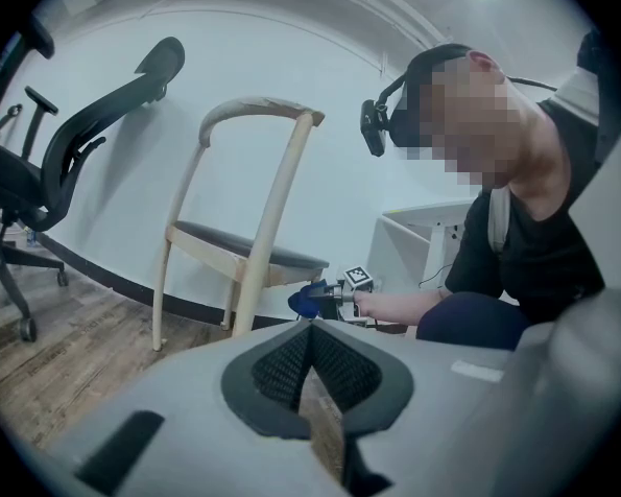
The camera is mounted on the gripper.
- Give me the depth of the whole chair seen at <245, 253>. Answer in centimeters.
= 23.4
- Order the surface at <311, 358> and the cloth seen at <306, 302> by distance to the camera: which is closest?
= surface at <311, 358>
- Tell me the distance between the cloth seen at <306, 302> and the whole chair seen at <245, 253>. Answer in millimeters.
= 257
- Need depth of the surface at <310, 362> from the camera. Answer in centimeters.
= 10.1
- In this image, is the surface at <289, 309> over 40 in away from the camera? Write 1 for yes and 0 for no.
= 0
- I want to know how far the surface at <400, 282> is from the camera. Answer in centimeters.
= 100.2
